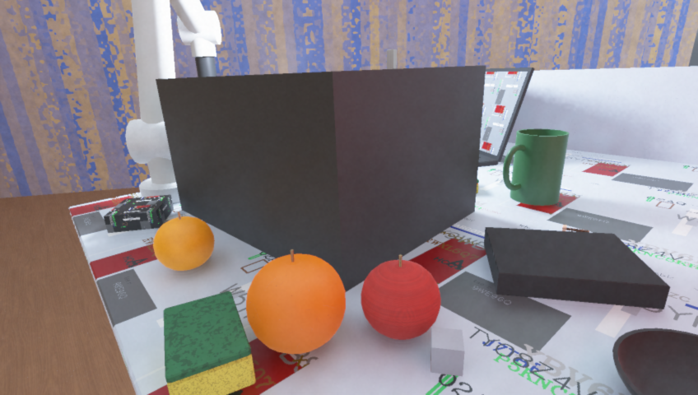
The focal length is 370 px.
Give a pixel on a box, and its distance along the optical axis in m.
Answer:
(571,267), 0.368 m

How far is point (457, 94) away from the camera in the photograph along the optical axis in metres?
0.474

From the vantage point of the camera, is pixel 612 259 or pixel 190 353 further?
pixel 612 259

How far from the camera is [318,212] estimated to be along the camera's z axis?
37.9 cm

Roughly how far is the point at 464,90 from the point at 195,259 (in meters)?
0.397

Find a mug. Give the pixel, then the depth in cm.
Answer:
[536,166], 58.5 cm

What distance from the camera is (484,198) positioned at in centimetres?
64.2

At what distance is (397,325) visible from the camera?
0.289 m

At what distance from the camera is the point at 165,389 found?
0.275 m

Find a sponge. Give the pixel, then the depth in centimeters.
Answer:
(207, 347), 26.8 centimeters

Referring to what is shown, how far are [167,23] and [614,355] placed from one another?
79.5 centimetres

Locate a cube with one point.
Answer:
[447, 351]

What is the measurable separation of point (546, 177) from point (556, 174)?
1.8 cm

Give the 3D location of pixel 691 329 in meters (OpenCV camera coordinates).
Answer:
(0.291, 0.113, 0.314)

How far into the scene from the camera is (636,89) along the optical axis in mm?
838

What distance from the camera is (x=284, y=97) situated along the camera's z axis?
14.47 inches

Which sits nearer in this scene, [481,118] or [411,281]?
[411,281]

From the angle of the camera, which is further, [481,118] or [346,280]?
[481,118]

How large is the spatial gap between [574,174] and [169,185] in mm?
795

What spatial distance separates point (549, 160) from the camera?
576mm

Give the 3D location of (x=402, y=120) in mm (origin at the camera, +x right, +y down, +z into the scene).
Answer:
(59, -84, 400)
